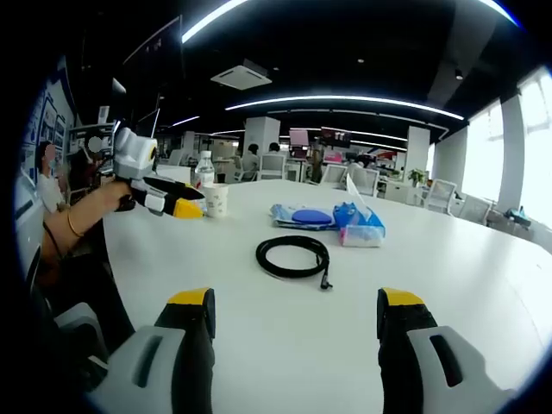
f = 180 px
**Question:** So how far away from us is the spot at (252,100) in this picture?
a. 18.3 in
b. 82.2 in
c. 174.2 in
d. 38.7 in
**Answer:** c

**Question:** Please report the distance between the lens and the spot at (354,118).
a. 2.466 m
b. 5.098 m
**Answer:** b

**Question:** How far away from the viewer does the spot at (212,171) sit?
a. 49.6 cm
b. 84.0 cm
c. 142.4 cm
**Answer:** a

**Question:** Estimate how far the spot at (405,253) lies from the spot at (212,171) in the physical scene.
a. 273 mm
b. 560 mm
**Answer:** b

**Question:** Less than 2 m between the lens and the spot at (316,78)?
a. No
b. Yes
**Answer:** a

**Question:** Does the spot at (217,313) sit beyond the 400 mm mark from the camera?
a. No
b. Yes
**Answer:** a

